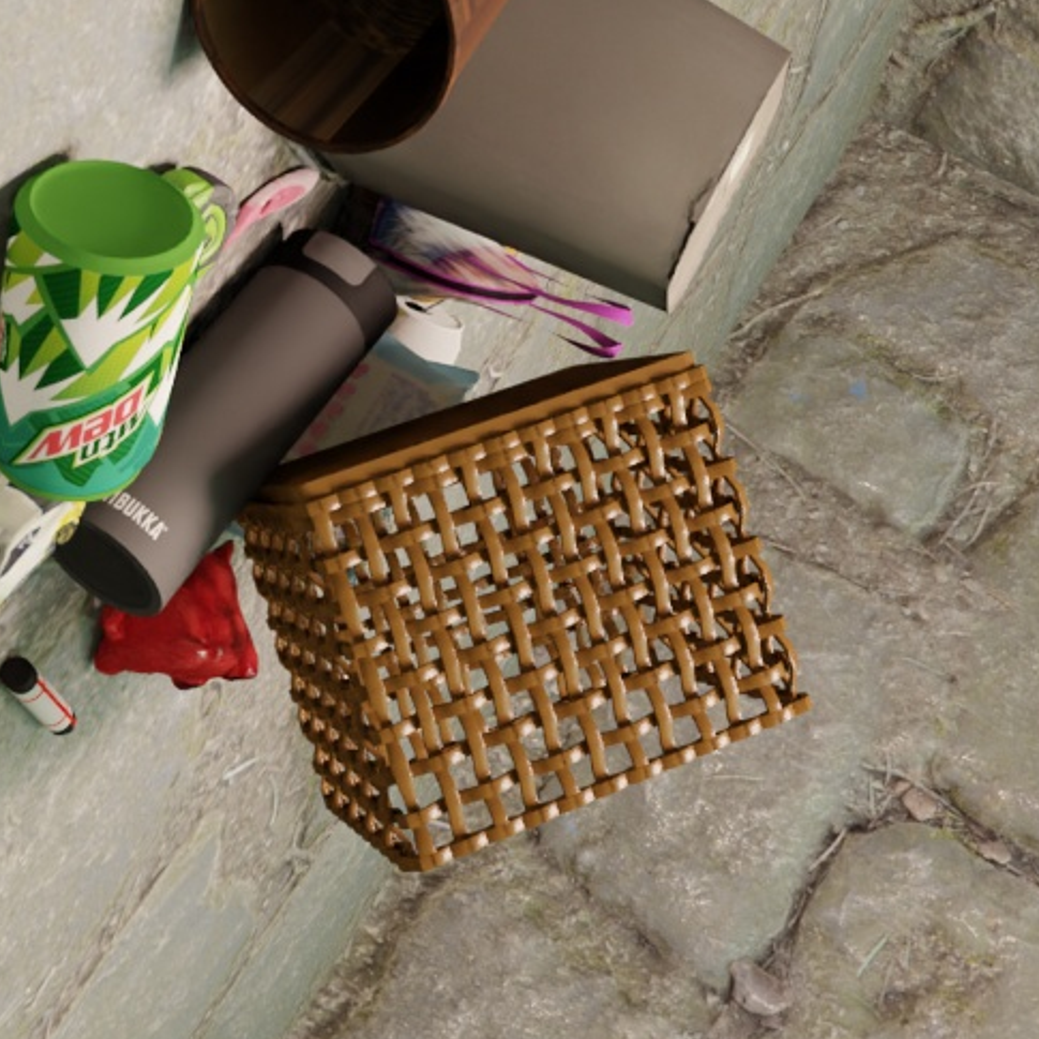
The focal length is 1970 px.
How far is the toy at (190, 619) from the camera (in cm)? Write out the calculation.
Edges: (92, 654), (259, 655)
Real span across the view ~ 10.5 cm
Apparent span = sqrt((259 - 92)**2 + (655 - 654)**2) = 167 px
Depth = focal length * real span / apparent span = 1970 * 10.5 / 167 = 123.9 cm
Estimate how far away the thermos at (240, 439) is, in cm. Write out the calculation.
Edges: (355, 246), (83, 589)
Real span across the view ~ 24.9 cm
Apparent span = sqrt((355 - 83)**2 + (589 - 246)**2) = 438 px
Depth = focal length * real span / apparent span = 1970 * 24.9 / 438 = 112.0 cm
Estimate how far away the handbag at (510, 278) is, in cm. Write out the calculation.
Edges: (356, 217), (629, 326)
Real span across the view ~ 18.6 cm
Apparent span = sqrt((629 - 356)**2 + (326 - 217)**2) = 294 px
Depth = focal length * real span / apparent span = 1970 * 18.6 / 294 = 124.6 cm
